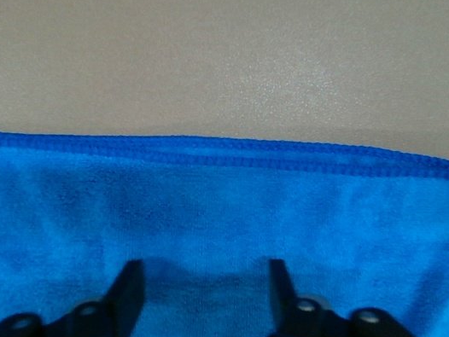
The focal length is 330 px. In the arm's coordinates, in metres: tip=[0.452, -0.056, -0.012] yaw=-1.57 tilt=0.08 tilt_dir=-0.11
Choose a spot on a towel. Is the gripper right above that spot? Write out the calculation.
Towel: pixel (385, 229)
Going straight down, the gripper lands at: (205, 275)
Error right in the picture ≈ 0.083 m
Error up in the picture ≈ 0.024 m
Picture right, in the arm's axes = (cos(yaw), sin(yaw)) = (cos(-1.57), sin(-1.57)) = (0.001, -1.000)
Picture up, in the arm's axes = (-sin(yaw), cos(yaw)) = (1.000, 0.001)
Move = error right × picture right + error up × picture up = 0.083 × (0.001, -1.000) + 0.024 × (1.000, 0.001) = (0.024, -0.083) m
New position = tip + move = (0.452, -0.056) + (0.024, -0.083) = (0.476, -0.139) m
Distance to move = √(0.024² + (-0.083)²) = 0.086 m
Lined up (within 0.02 m)? 0.086 ≥ 0.02, so no
